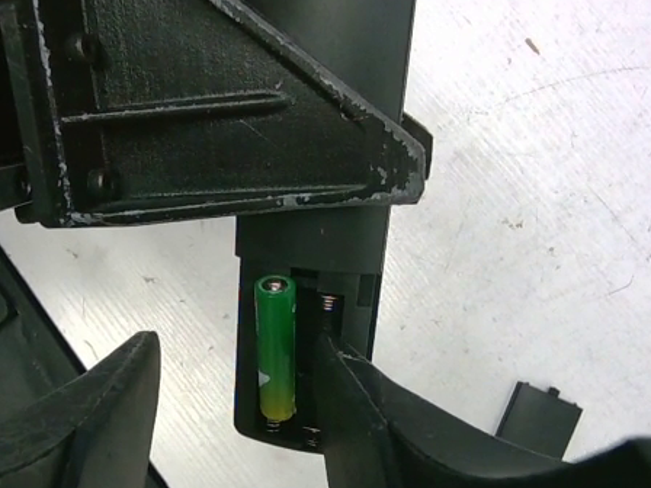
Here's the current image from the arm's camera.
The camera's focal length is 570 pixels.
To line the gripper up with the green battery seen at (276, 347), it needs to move 1.1 centimeters right.
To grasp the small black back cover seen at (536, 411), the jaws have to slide right.
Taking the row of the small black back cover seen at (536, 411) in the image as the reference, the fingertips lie above it.
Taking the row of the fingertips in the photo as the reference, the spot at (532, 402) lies below it.
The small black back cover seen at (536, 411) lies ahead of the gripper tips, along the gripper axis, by 7.1 centimeters.
